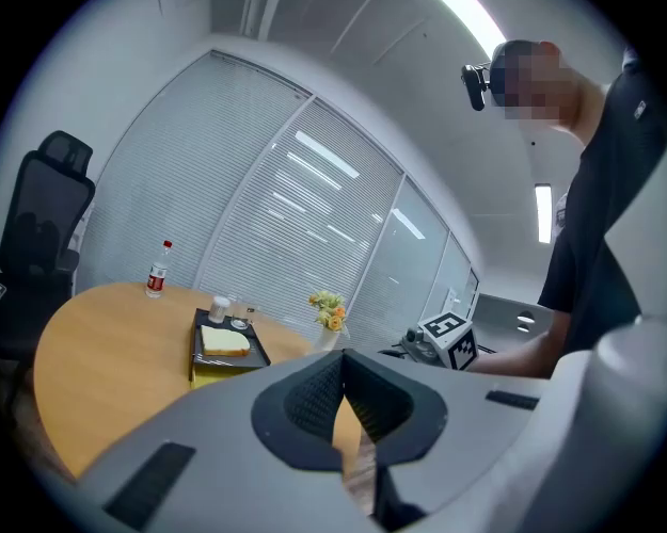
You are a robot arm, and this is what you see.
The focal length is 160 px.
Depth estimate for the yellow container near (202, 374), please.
0.29 meters.
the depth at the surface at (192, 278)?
0.81 meters.
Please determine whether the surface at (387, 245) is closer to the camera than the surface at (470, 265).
Yes.
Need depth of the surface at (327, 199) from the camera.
1.13 meters.
